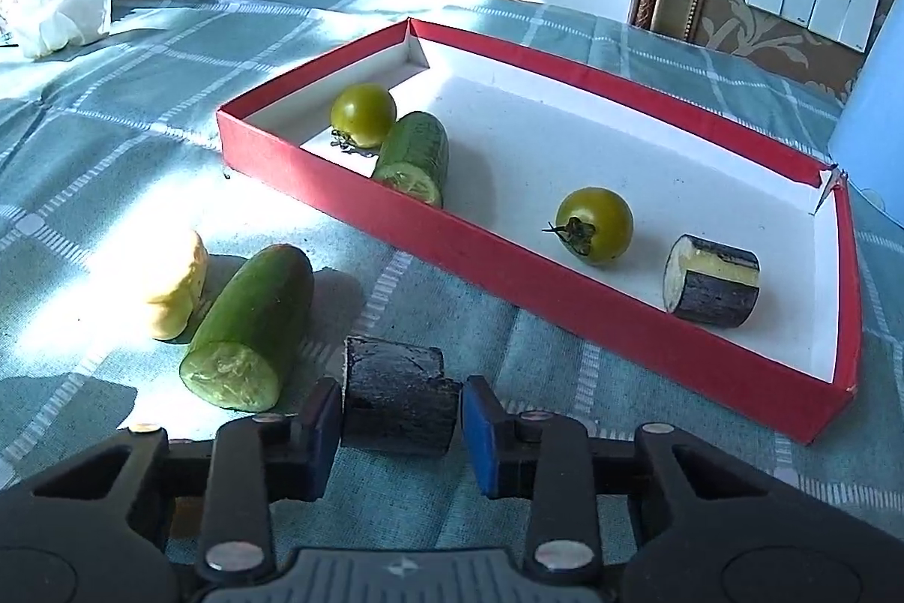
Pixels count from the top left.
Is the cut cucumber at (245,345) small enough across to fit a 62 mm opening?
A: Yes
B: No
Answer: A
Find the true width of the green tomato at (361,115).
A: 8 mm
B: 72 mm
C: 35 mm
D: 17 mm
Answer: C
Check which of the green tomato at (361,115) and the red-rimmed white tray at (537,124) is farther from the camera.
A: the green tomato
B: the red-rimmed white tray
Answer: B
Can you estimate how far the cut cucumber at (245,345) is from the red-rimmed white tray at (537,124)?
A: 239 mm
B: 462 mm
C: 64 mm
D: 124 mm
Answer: A
